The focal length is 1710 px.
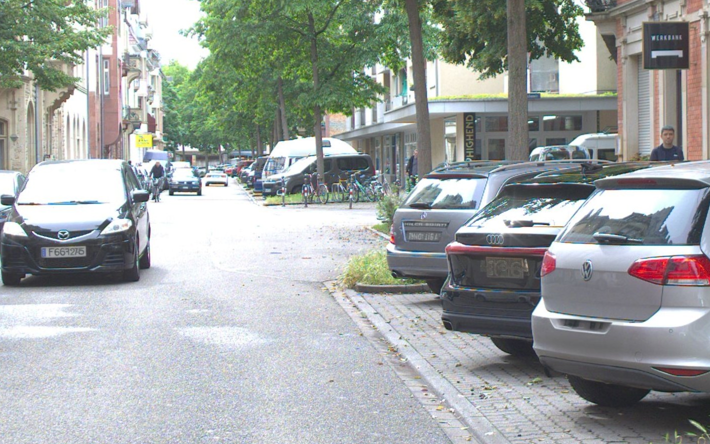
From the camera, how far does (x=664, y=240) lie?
8979 mm

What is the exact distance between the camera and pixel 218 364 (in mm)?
13176

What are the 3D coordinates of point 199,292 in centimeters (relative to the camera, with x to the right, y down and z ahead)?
(-181, 82, 1994)

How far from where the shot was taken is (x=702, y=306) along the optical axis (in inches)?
348

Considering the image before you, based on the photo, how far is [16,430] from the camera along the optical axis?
32.4 ft

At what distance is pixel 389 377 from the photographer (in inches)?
483

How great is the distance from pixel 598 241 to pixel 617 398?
1.16 m

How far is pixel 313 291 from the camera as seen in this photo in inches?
784

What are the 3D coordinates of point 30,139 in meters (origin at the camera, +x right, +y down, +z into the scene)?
(-11.40, -2.88, 60.12)

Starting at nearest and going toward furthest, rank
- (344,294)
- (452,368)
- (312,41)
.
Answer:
1. (452,368)
2. (344,294)
3. (312,41)

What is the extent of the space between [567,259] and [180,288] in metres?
11.6

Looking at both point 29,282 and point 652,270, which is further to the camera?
point 29,282

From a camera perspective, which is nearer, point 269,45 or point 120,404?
point 120,404

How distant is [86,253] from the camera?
21588 millimetres

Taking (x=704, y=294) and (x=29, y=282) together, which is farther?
(x=29, y=282)

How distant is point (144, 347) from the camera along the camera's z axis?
14286 mm

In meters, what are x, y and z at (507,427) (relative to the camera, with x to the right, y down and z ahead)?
(0.88, 1.18, 9.93)

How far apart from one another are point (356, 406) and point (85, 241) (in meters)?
11.2

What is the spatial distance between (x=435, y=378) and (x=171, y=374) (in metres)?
1.94

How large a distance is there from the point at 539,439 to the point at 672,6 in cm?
2348

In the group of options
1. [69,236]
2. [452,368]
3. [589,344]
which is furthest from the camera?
[69,236]

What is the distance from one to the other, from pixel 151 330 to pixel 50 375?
3222mm

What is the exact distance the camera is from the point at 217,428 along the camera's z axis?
1004 centimetres
